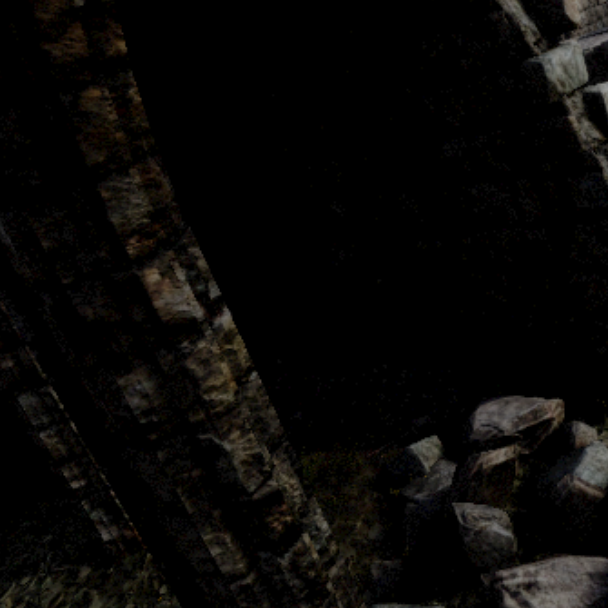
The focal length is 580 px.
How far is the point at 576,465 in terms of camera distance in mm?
3491

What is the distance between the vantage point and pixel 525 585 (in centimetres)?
300

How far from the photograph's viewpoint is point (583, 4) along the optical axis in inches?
565

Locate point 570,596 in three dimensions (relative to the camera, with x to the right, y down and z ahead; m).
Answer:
(1.36, 1.45, 2.92)

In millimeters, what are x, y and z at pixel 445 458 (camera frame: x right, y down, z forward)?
(1157, 1200, 4645)

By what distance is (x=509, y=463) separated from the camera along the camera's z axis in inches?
155

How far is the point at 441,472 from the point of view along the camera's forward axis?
4.44m

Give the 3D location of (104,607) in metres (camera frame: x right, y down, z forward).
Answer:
(-1.46, 2.27, 5.04)

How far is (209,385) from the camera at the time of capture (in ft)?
7.57

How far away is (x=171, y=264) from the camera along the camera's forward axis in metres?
2.24

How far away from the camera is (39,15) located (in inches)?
66.5

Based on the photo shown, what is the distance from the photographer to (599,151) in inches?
147
